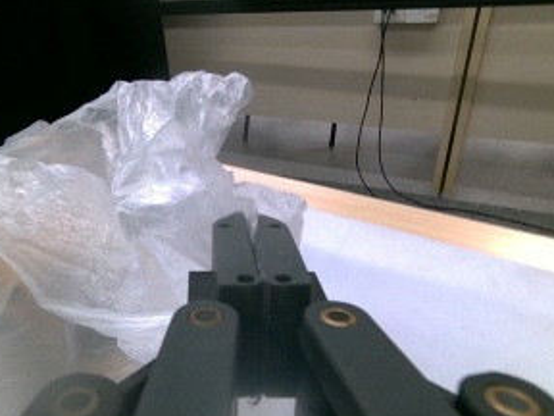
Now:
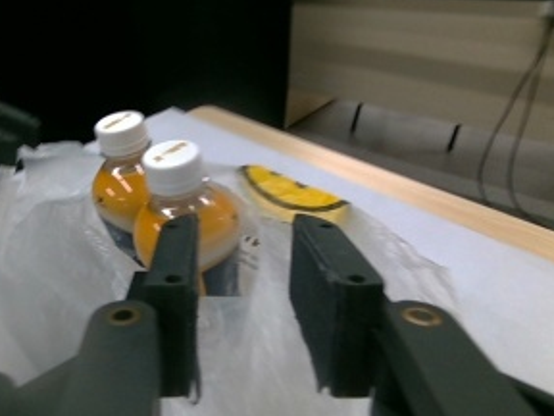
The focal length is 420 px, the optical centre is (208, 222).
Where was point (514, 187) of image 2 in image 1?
[386, 171]
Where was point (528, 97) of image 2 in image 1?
[380, 92]
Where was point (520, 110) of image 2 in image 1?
[377, 104]
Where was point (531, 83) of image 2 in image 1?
[380, 80]
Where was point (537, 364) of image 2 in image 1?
[376, 317]
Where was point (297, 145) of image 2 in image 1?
hidden
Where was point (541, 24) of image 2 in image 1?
[377, 29]
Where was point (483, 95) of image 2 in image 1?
[346, 94]
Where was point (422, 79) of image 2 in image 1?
[293, 86]
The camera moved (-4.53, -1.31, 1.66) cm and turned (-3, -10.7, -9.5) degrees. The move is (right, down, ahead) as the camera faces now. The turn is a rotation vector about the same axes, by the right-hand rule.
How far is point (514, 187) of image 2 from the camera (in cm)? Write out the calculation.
Match in image 1: (386, 171)
Lens distortion: small
Without the rotation = (386, 171) rotated by (3, 10.7, 9.5) degrees = (498, 182)
Shift in x = 498 − 514 = -16 px
Pixels from centre = 498 − 208 = 290 px
Depth = (focal length × move right − pixels from centre × move ahead) / shift = (420 × (-4.53) − 290 × 1.66) / (-16) = (-1902.6 − 481.4) / (-16) = -2384 / (-16) = 149.0 cm
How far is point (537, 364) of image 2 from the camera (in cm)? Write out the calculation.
Match in image 1: (376, 317)
Lens distortion: small
Without the rotation = (376, 317) rotated by (3, 10.7, 9.5) degrees = (454, 337)
Shift in x = 454 − 537 = -83 px
Pixels from centre = 454 − 208 = 246 px
Depth = (focal length × move right − pixels from centre × move ahead) / shift = (420 × (-4.53) − 246 × 1.66) / (-83) = (-1902.6 − 408.36) / (-83) = -2310.96 / (-83) = 27.8 cm
